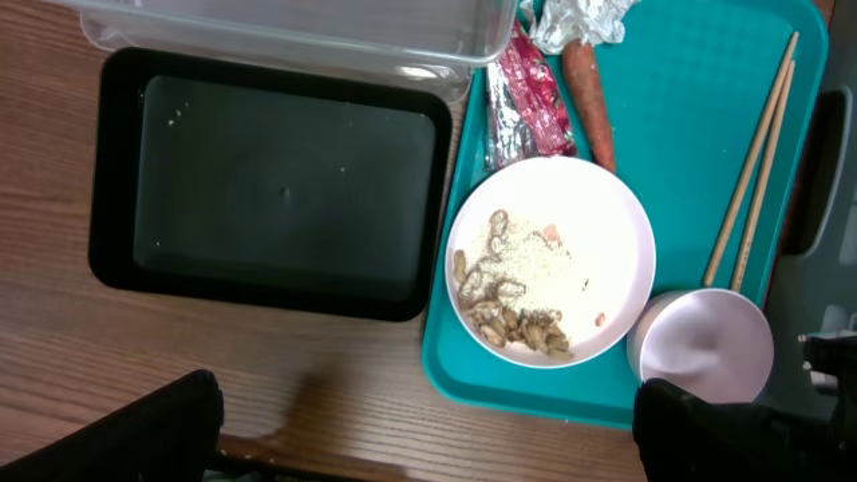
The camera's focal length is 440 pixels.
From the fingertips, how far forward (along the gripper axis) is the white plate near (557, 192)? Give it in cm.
Looks like 29.3 centimeters.
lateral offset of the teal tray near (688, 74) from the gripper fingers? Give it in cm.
Roughly 23.4 centimeters to the right for the teal tray near (688, 74).
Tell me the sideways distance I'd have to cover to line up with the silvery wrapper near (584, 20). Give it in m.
Estimate: 0.125 meters to the right.
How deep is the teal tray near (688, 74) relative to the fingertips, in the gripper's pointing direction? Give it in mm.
Around 346 millimeters to go.
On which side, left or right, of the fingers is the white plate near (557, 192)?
Right, as far as I can tell.
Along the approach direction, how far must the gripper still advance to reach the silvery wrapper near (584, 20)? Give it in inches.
12.7 inches from the fingertips.
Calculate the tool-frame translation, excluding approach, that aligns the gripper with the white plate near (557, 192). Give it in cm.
The alignment correction needed for the white plate near (557, 192) in the tool frame is 11.3 centimeters to the right and 5.7 centimeters down.
